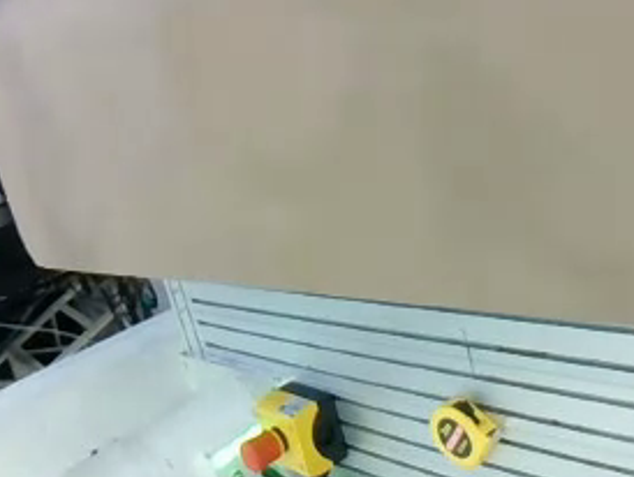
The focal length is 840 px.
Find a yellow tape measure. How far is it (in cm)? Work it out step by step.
Location: (466, 431)
Edge pixels: (435, 411), (488, 452)
Size in the image = √((488 − 435)² + (452 − 411)²) = 67 px
Physical size ≈ 5.9 cm
Depth = focal length × physical size ÷ size in the image = 840 × 5.9 ÷ 67 = 74.0 cm
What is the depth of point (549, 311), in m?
0.426
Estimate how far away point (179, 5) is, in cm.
55.2
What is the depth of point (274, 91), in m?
0.516
